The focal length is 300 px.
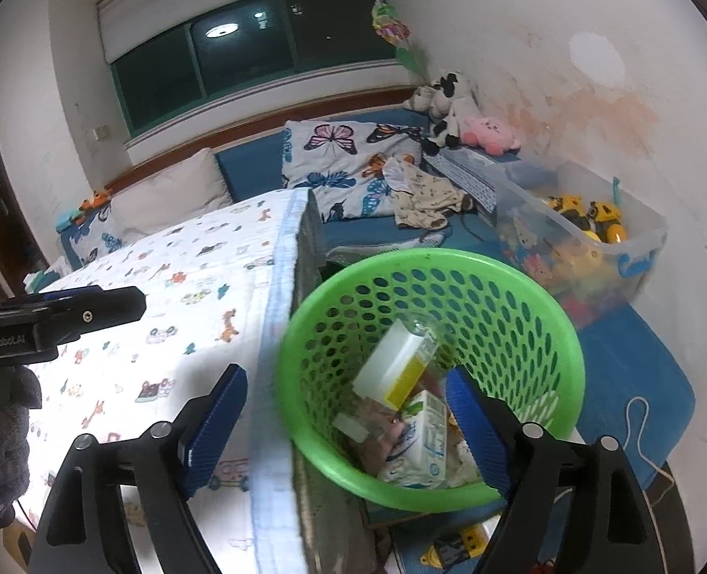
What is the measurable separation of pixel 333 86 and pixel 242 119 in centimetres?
63.7

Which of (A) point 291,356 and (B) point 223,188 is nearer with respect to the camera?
(A) point 291,356

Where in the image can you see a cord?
(639, 434)

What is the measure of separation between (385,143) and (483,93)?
0.491 m

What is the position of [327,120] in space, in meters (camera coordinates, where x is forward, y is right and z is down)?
(1.272, -0.118, -0.794)

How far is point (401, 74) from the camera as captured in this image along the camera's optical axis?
5.416 ft

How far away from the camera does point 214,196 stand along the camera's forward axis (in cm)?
117.0

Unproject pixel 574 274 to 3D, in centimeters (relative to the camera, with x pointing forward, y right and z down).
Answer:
(49.1, 45.0, -2.6)

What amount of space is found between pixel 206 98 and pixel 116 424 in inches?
86.14

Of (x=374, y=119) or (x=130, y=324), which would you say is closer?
(x=130, y=324)

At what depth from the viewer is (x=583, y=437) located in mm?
360

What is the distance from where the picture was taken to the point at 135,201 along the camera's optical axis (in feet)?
3.530

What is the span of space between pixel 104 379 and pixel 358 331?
0.341 m

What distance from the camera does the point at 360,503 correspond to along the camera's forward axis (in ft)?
1.005

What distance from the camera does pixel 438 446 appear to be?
0.273 meters

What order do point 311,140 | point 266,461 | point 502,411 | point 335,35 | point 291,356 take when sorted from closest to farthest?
point 502,411 < point 266,461 < point 291,356 < point 311,140 < point 335,35

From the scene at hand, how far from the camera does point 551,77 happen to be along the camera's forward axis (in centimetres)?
58.7

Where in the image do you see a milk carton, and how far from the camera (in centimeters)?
(421,444), 26.2 centimeters

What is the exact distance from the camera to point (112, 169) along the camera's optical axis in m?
1.411
